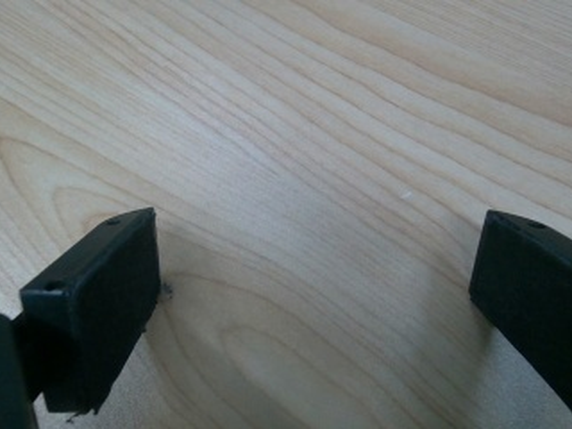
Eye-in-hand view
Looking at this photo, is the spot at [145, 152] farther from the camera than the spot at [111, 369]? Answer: Yep.
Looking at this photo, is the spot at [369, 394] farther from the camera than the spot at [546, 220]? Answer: Nope.
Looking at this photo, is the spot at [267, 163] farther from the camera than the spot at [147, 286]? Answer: Yep.
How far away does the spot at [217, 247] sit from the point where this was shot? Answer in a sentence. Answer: I'd say 10.7 cm.
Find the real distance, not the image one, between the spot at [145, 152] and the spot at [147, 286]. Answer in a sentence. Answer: I get 5.3 cm.
